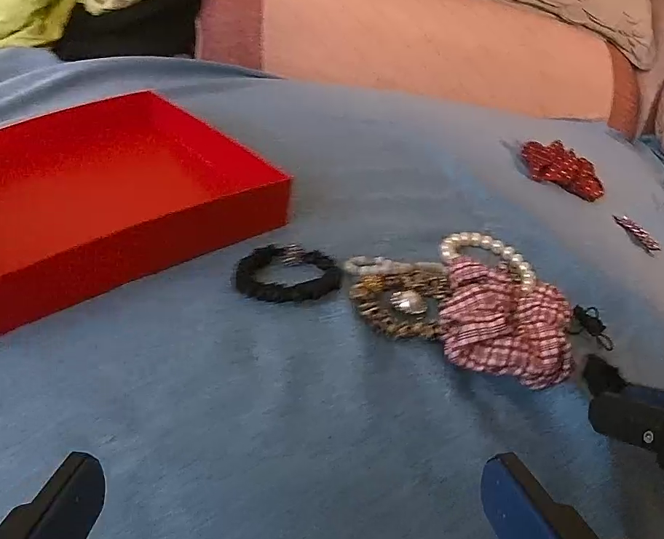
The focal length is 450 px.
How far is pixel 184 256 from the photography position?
254 mm

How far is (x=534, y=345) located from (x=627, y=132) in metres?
0.779

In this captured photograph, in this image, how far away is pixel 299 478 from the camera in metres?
0.160

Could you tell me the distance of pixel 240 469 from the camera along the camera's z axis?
0.159m

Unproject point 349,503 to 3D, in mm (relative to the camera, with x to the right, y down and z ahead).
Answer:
(8, 89, 154)

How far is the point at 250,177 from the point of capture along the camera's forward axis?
31.7 centimetres

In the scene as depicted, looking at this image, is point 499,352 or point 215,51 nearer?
point 499,352

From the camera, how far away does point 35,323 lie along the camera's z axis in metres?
0.198

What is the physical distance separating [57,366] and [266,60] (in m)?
0.573

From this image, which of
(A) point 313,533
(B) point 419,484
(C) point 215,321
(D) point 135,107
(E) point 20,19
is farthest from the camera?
(E) point 20,19

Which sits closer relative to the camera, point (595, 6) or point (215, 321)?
point (215, 321)

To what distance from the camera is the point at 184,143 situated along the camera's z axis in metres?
0.377

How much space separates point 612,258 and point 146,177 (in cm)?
39.7

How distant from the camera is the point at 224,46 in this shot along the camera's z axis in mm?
619

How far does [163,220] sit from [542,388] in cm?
22.0

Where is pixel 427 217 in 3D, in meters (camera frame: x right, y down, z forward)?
(0.073, -0.040, 0.337)

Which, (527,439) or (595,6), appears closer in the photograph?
(527,439)

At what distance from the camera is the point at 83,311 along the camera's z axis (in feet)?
0.692

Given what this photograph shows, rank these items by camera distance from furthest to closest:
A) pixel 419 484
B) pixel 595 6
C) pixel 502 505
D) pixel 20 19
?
pixel 595 6 > pixel 20 19 > pixel 419 484 > pixel 502 505

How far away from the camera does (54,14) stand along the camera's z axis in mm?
543

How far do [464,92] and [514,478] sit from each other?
69.6 centimetres

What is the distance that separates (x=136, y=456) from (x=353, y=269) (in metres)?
0.161

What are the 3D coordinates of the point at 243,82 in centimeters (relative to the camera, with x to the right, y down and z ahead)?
(-11.2, -25.3, 55.5)
